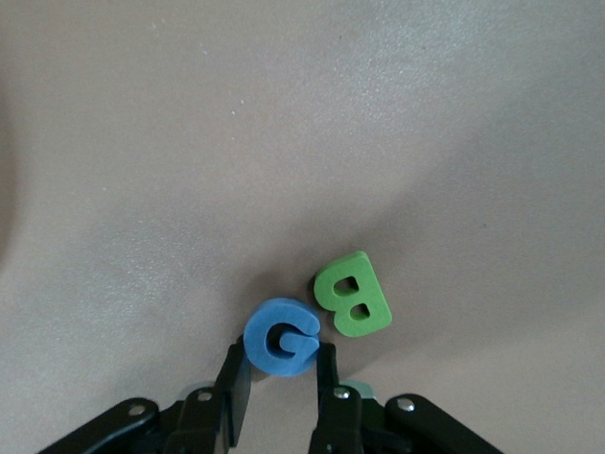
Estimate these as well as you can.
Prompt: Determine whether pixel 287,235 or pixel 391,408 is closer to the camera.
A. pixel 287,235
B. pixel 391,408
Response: B

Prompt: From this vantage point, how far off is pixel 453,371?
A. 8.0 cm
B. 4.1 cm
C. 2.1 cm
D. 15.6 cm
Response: D

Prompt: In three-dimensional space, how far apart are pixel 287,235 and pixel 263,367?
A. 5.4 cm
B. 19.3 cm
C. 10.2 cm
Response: A

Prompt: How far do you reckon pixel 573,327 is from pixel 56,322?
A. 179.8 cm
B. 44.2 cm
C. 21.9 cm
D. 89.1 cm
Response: C

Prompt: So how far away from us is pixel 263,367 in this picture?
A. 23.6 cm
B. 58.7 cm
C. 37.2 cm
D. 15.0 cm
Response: D

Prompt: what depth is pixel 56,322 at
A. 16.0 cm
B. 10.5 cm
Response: A

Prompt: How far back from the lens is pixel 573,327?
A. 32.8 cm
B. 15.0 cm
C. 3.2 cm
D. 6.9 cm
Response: B

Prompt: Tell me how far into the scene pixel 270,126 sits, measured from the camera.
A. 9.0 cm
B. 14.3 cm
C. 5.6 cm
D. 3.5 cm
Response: B

